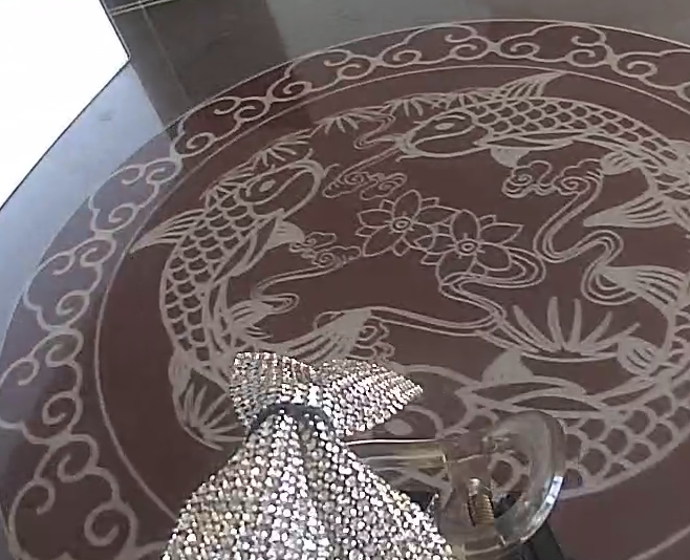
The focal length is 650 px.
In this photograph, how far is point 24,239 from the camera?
297mm

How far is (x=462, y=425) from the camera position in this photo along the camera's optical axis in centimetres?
16.4

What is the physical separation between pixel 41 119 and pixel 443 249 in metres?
0.272

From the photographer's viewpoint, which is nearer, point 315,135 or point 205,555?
point 205,555

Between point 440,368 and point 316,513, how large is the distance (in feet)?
0.322

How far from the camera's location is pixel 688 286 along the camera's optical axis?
173mm

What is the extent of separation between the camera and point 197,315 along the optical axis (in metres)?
0.221

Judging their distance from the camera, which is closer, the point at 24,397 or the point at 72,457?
the point at 72,457

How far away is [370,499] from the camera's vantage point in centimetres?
8.5

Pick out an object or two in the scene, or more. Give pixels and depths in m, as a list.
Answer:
- rhinestone bow hair clip (309, 546): 0.080 m

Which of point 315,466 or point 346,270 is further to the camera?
point 346,270

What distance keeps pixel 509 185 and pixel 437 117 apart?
56mm

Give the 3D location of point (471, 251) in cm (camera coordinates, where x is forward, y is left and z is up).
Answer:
(20.5, -4.1, 1.0)

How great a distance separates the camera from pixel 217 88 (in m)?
0.339

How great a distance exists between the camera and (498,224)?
8.27 inches

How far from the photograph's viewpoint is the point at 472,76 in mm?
279

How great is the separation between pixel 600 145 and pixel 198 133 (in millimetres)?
188

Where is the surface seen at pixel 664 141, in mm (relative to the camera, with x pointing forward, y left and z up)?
(218, -119, 54)
